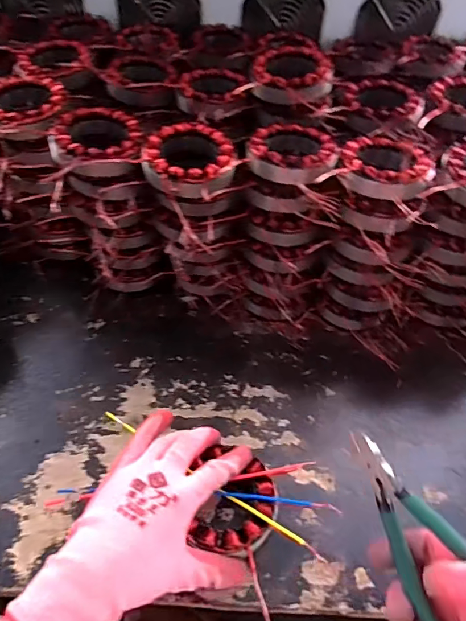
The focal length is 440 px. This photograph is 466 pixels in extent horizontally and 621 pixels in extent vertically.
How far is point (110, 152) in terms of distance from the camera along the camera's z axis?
40.7 centimetres

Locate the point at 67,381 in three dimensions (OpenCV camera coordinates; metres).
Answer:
(-0.174, 0.075, 0.460)

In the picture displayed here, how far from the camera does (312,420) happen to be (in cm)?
44.5

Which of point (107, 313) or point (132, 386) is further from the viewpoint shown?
point (107, 313)

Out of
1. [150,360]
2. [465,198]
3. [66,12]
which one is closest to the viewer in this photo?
[465,198]

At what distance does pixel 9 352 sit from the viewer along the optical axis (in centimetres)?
47.2

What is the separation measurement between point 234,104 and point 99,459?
0.396 meters

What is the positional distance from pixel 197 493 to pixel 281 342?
22.5cm

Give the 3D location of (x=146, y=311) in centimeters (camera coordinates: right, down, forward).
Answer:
(-10.3, 0.1, 52.4)

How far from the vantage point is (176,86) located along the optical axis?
500 millimetres

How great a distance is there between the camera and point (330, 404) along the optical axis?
1.500ft

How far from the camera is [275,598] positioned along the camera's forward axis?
13.28 inches

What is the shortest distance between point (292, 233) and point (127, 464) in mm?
268

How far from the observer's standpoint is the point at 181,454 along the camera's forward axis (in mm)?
340

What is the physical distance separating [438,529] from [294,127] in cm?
37.5

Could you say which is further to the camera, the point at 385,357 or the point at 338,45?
the point at 338,45

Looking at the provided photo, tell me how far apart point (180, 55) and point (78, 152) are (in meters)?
0.253

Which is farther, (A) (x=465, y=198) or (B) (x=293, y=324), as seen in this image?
(B) (x=293, y=324)

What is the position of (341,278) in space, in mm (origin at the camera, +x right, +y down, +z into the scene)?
(116, -34, 481)

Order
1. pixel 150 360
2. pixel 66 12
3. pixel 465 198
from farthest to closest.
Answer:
pixel 66 12 → pixel 150 360 → pixel 465 198

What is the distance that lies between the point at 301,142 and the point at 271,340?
0.700 feet

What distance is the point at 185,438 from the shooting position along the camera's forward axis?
14.06 inches

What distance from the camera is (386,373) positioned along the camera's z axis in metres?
0.492
